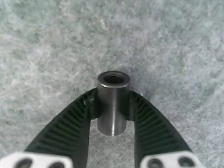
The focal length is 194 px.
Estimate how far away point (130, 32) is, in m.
0.114
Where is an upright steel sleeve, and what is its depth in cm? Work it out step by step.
Position in the image: (113, 108)
Edge pixels: (113, 71), (113, 135)
Apparent size = 135 - 71 = 64 px
Actual size ≈ 3.9 cm
Distance from the camera = focal length × actual size / apparent size = 194 × 3.9 / 64 = 11.8 cm
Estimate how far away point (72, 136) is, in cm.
8.7
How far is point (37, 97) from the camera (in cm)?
12.8
